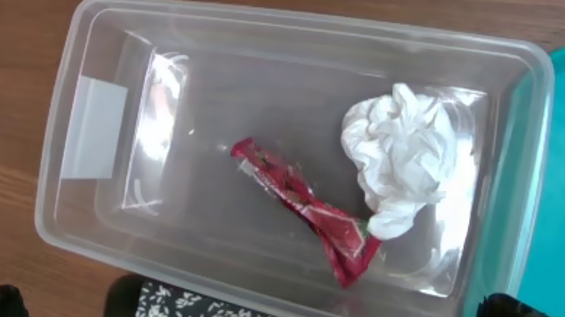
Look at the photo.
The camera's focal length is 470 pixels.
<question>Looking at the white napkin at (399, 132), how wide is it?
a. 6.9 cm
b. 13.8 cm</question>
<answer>a. 6.9 cm</answer>
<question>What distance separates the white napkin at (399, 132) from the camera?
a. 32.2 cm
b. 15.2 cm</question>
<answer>a. 32.2 cm</answer>
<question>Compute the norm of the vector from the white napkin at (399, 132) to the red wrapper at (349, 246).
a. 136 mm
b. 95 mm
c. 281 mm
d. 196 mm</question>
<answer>b. 95 mm</answer>
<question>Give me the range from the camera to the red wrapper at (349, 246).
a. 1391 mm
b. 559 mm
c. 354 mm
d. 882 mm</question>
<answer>c. 354 mm</answer>
